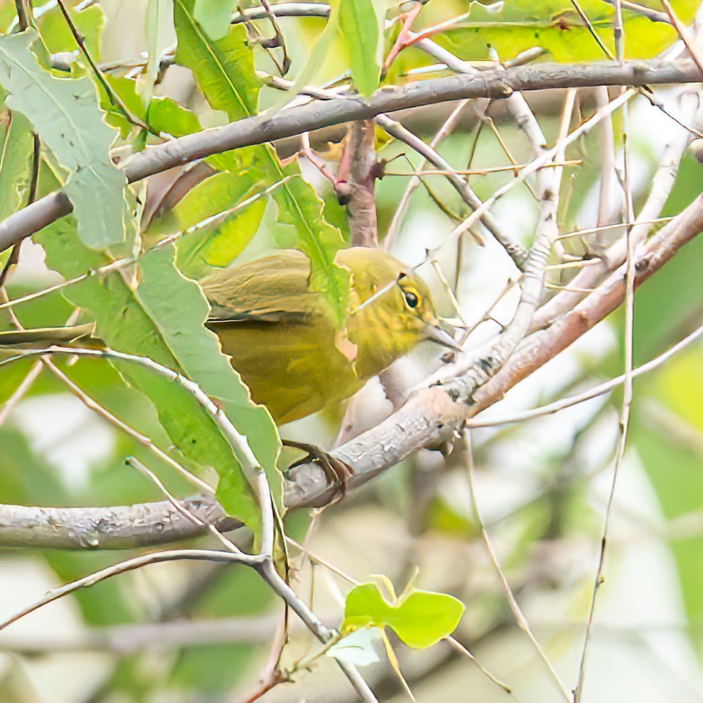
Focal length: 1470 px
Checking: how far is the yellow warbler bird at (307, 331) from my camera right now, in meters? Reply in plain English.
The distance between the lens and the yellow warbler bird at (307, 331) is 0.431 meters.

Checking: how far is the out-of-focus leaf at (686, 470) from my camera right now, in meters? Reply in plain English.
The distance between the lens and the out-of-focus leaf at (686, 470) is 0.528 meters.

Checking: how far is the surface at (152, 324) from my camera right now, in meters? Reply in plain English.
The distance between the lens and the surface at (152, 324) is 0.314 meters.

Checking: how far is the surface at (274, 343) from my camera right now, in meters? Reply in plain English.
The distance between the lens and the surface at (274, 343) is 0.430 meters.

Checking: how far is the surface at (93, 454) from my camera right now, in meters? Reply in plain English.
The distance between the lens and the surface at (93, 454) is 0.530 meters.

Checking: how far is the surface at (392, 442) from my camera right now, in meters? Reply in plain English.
The distance between the lens and the surface at (392, 442) is 0.399 meters.

